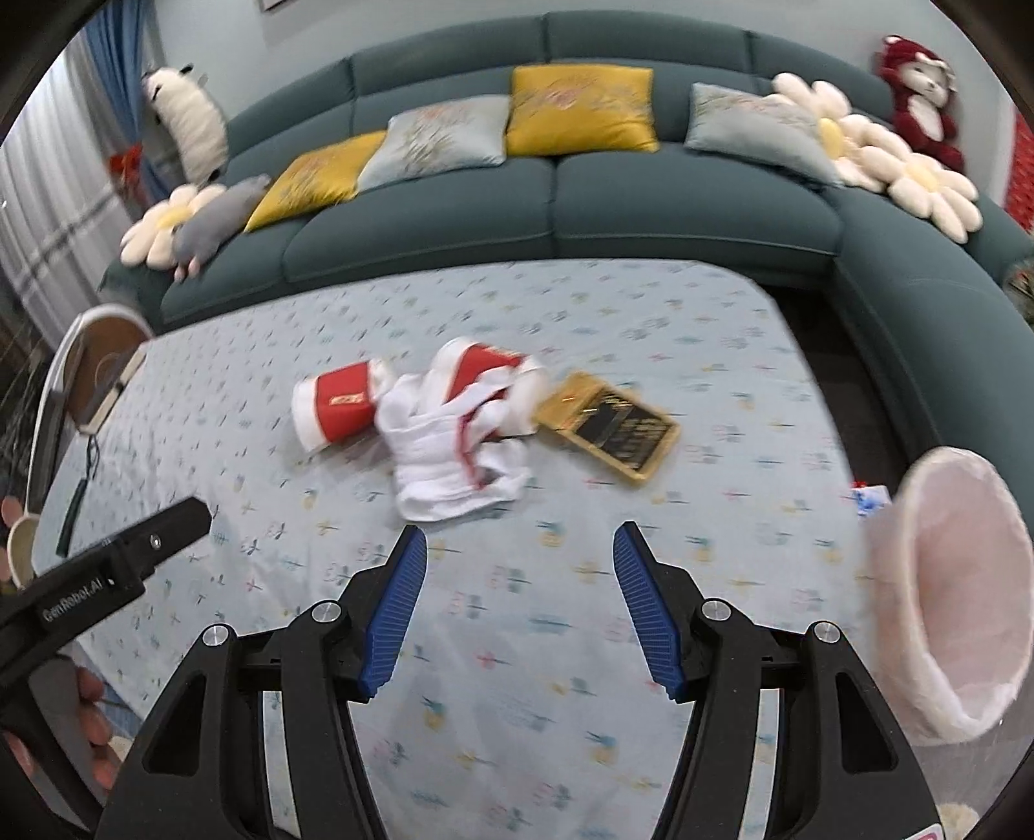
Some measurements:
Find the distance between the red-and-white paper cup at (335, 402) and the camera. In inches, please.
About 12 in from the camera.
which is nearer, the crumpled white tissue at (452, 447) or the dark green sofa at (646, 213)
The crumpled white tissue is closest.
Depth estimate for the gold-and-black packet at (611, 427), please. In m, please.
0.27 m or so.
